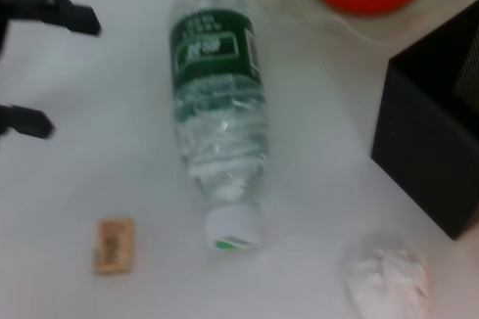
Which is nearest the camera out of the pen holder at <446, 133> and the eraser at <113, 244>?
pen holder
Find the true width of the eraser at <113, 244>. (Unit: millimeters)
25
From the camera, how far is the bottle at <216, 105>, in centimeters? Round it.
35
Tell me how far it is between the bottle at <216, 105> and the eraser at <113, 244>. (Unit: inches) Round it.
4
